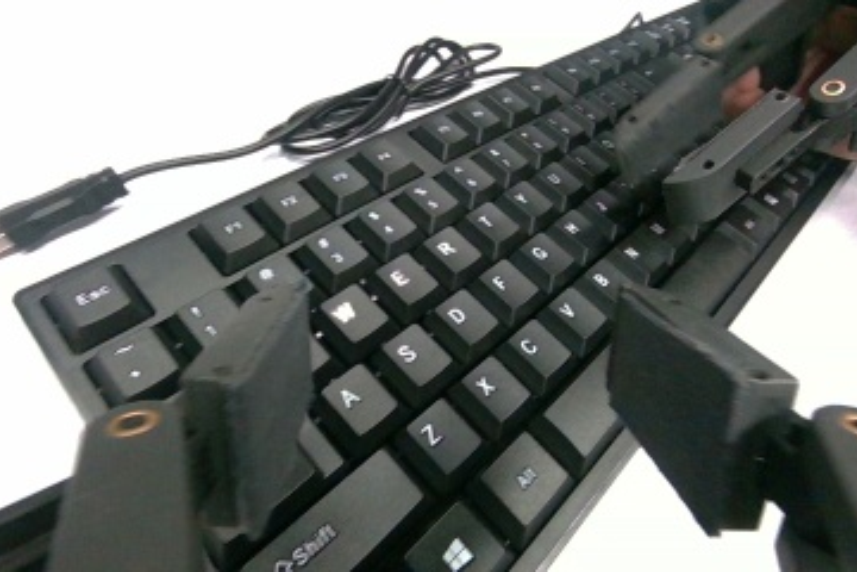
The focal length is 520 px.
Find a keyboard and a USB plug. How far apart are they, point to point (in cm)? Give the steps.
Keyboard: pixel (467, 232), depth ≈ 16.5 cm
USB plug: pixel (32, 218), depth ≈ 14.7 cm
Difference across the image ≈ 12.7 cm
Depth difference = 16.5 - 14.7 = 1.8 cm
Total distance = √(difference across the image² + depth difference²) = √(12.7² + 1.8²) = 12.8 cm
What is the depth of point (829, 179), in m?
0.233
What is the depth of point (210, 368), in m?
0.067
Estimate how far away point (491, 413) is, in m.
0.126
